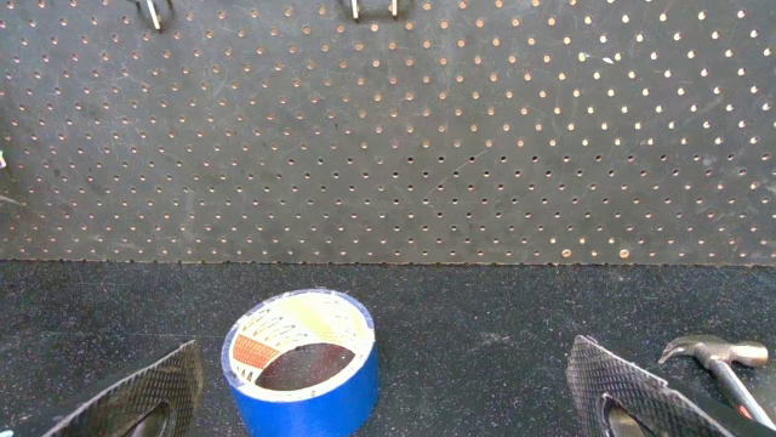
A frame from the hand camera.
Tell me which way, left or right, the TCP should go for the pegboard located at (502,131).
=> The pegboard? right.
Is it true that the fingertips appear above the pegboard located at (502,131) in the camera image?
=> No.
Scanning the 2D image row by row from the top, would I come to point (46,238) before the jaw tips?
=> Yes.
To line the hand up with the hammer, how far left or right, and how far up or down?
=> About 0.214 m to the right and 0.124 m down.
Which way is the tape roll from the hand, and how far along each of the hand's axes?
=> The move is 0.067 m to the left, 0.149 m down and 0.144 m forward.
